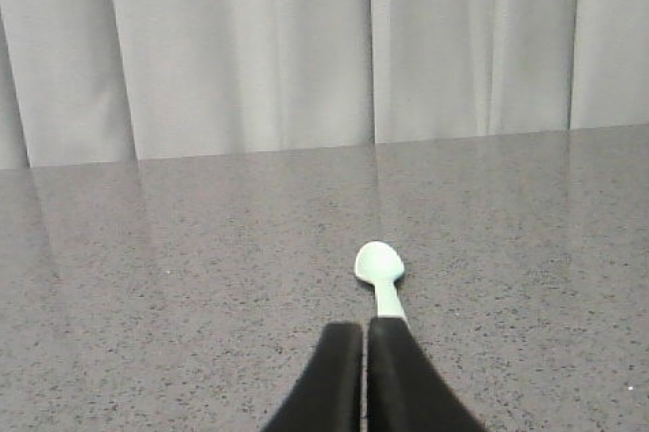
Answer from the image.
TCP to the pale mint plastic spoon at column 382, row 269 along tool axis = 289 millimeters
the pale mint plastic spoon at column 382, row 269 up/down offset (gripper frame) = 131 millimeters down
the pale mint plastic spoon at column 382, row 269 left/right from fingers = 18 millimeters right
